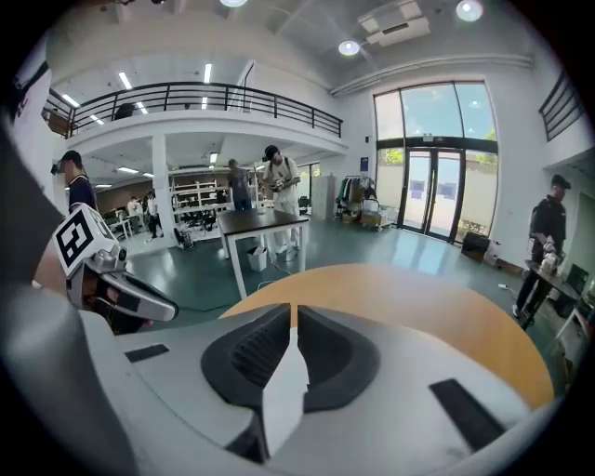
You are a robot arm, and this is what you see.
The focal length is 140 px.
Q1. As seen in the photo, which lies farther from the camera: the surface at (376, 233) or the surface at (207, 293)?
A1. The surface at (376, 233).

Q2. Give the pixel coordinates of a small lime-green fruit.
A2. I don't see any small lime-green fruit in this image.

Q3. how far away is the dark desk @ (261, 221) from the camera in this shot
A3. Approx. 1.28 metres.

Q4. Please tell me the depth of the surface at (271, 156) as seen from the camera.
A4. Approx. 1.75 metres.

